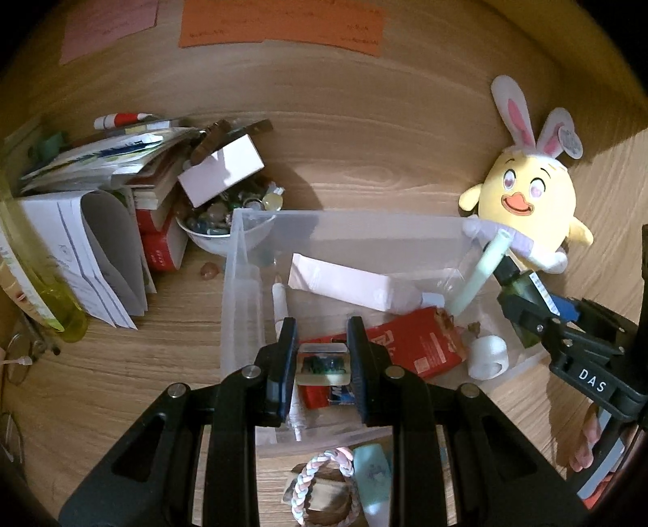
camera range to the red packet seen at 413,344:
17.5 cm
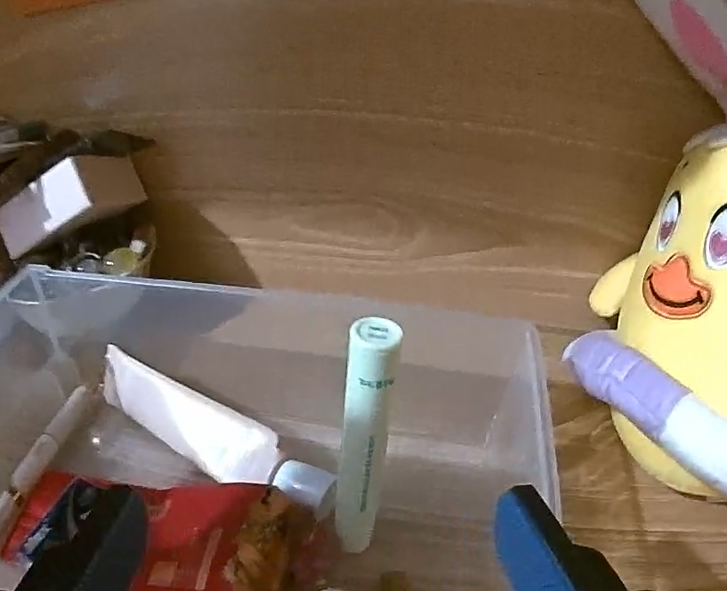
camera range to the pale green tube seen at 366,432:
17.0 cm
